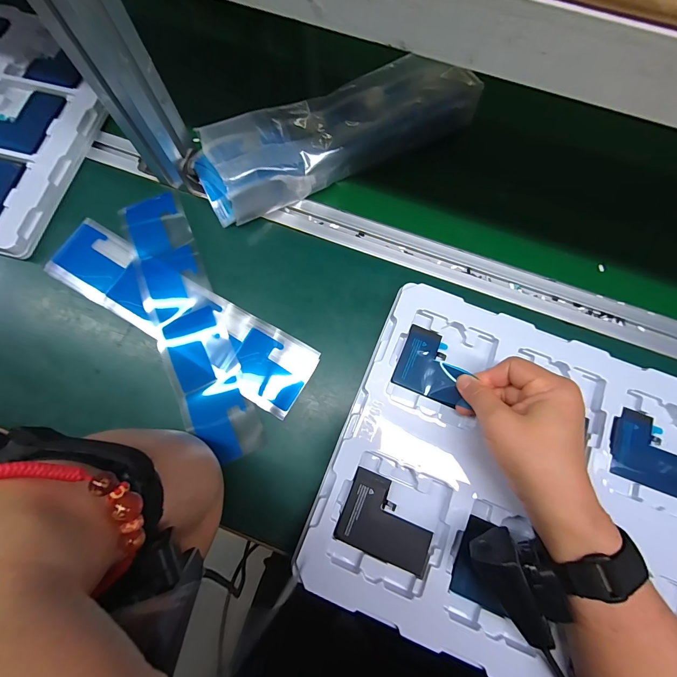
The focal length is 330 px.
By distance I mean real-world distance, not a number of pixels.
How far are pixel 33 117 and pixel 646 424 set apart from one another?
72.2 centimetres

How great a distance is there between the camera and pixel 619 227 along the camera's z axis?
612mm

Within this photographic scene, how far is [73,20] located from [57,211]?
0.212 metres

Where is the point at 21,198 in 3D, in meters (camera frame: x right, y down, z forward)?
(-0.341, -0.151, 0.357)

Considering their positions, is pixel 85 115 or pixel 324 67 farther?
pixel 324 67

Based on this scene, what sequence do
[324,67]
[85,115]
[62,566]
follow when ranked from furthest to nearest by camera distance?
1. [324,67]
2. [85,115]
3. [62,566]

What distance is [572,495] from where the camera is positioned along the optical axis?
21.3cm

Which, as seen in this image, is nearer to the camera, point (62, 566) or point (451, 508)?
point (62, 566)

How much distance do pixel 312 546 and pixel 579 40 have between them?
367 millimetres

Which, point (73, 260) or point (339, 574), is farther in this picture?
point (73, 260)

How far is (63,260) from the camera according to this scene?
35.5 centimetres

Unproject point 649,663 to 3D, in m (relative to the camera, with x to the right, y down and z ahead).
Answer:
(0.183, 0.191, 0.195)

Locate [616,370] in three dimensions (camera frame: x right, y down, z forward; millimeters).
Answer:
(252, 29, 300)

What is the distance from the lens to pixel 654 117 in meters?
0.188

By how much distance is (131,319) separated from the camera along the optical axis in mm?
340

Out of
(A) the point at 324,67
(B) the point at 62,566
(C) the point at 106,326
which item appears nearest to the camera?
(B) the point at 62,566

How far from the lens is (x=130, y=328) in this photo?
33.8 cm

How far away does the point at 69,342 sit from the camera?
33.4cm

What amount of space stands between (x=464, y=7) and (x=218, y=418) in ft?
1.108

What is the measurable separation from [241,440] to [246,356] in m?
0.080

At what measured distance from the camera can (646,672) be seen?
0.196 metres

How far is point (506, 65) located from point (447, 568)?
351 millimetres

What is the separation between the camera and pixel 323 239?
14.67 inches
